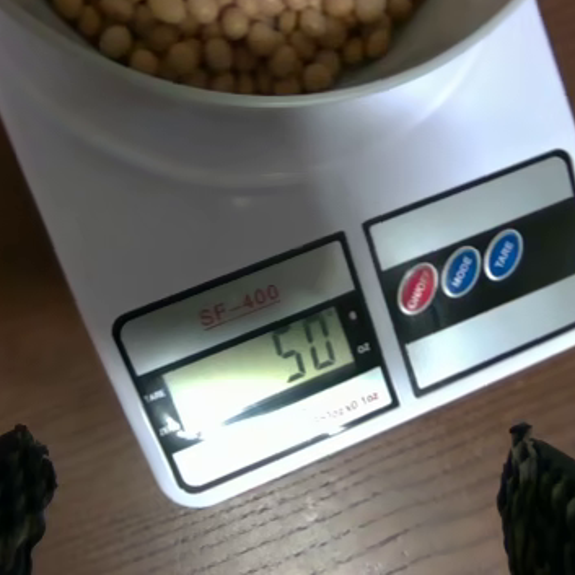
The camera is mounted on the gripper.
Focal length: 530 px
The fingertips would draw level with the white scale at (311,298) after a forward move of 61 mm.
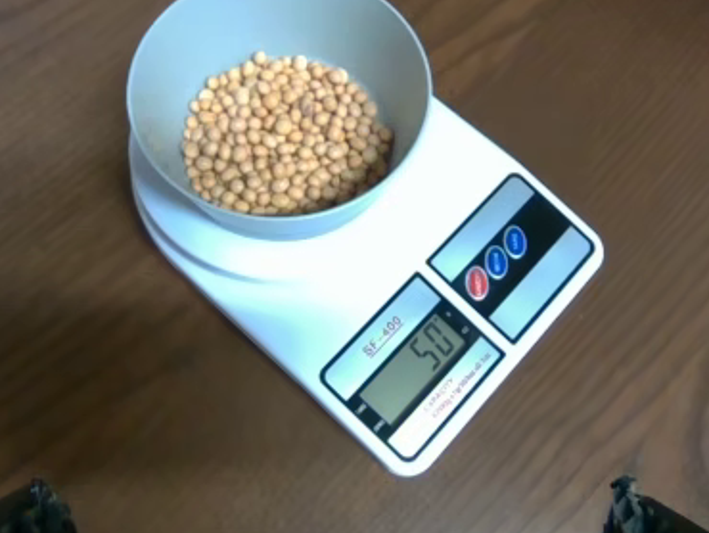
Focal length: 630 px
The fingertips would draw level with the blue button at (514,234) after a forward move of 214 mm.
